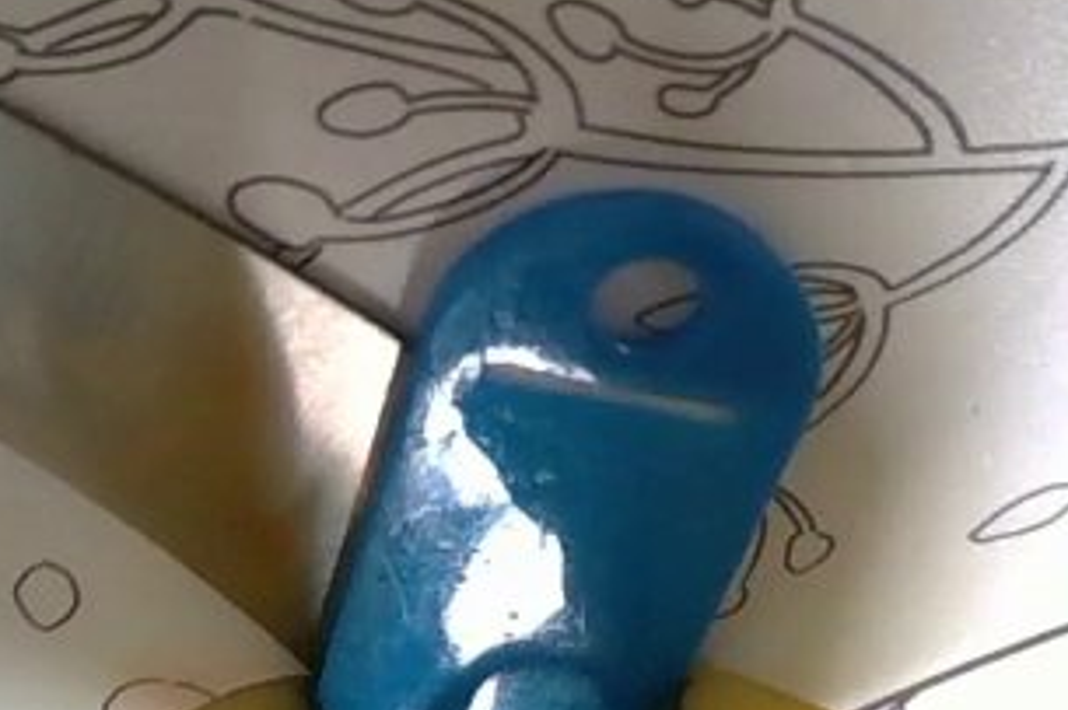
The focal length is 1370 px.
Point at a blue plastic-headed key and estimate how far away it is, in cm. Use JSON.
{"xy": [583, 463], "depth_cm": 7.6}
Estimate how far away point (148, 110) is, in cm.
6.9
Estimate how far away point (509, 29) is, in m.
0.07
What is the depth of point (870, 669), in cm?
9.1
